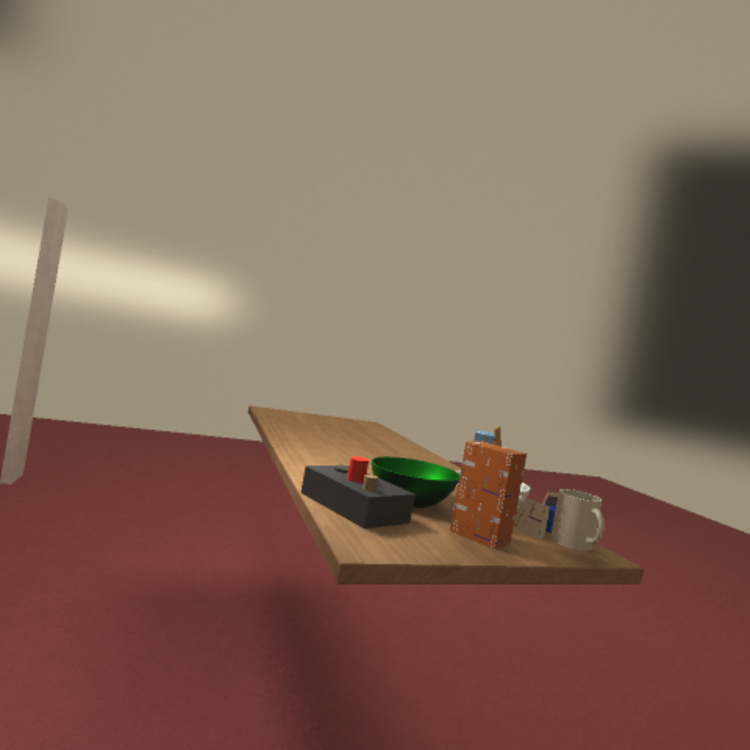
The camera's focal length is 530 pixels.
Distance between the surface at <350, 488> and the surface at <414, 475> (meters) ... 0.30
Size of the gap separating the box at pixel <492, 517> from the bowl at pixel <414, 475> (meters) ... 0.06
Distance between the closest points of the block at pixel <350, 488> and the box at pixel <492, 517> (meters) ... 0.07
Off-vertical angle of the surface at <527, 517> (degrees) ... 20
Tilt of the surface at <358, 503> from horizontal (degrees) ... 89
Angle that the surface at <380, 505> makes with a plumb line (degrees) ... 1
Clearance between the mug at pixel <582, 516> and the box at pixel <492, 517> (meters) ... 0.12
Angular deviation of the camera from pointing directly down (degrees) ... 88
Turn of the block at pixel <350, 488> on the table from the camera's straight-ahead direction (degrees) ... 39
